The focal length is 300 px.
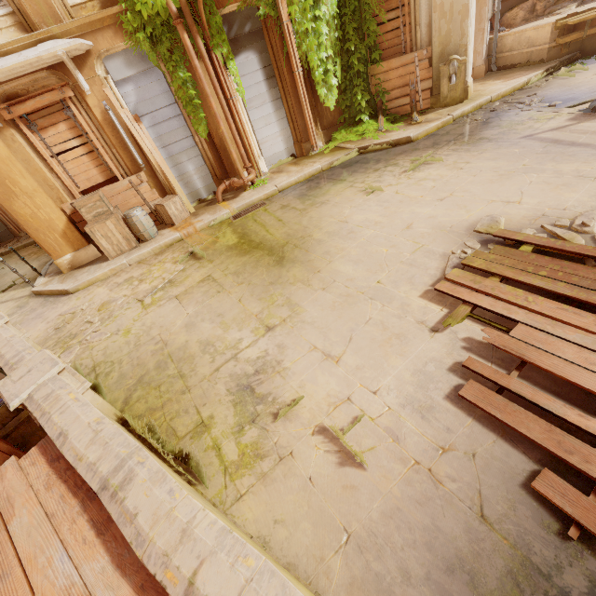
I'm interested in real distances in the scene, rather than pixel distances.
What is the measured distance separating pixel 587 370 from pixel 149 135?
9.93 meters

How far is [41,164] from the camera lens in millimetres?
7340

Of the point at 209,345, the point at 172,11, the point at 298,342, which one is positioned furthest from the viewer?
the point at 172,11

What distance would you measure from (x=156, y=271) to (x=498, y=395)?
683cm

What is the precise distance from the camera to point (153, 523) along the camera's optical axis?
5.42 ft

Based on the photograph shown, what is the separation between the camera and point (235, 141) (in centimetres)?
845

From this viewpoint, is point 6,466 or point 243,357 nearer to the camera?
point 6,466

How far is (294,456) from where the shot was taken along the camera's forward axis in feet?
9.44

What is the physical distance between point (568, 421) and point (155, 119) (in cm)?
1010

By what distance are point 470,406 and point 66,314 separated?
7.85m

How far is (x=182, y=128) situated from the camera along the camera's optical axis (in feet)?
27.6

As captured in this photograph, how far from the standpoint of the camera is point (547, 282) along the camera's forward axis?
3.38 m

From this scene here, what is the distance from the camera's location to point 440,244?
15.2 feet

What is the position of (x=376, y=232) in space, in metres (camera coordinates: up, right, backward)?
(1.20, 1.44, -5.45)

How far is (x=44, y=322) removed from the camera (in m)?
6.71

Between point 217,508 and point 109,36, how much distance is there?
956 cm

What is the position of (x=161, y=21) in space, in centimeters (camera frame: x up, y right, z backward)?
(630, -311, -680)

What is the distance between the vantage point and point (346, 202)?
676cm

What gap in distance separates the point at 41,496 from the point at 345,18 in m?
11.8

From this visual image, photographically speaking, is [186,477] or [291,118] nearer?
[186,477]

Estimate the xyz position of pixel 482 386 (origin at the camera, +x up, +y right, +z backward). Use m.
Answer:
(-0.82, 1.72, -2.77)

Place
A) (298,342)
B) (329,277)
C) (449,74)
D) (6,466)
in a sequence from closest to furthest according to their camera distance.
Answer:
(6,466) < (298,342) < (329,277) < (449,74)

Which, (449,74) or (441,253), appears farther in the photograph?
(449,74)
